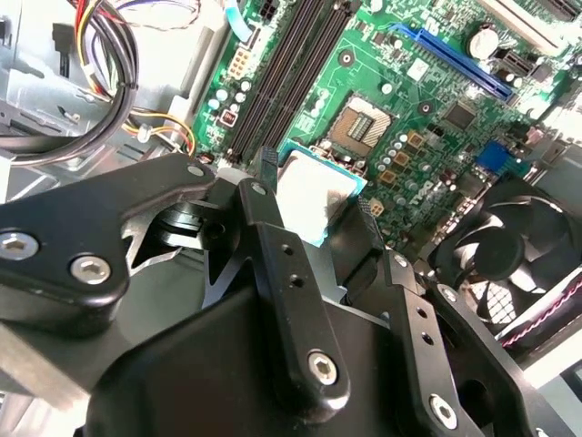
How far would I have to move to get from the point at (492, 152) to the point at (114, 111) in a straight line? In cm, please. 28.5 centimeters.
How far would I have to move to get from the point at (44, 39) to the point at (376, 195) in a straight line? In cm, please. 28.7 centimeters.
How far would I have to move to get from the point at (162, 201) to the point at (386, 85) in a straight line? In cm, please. 22.8 centimeters.
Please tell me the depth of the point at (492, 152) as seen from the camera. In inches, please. 11.5 inches.
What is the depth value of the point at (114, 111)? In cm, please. 22.5 centimeters.
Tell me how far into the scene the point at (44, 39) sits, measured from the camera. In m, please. 0.261 meters.
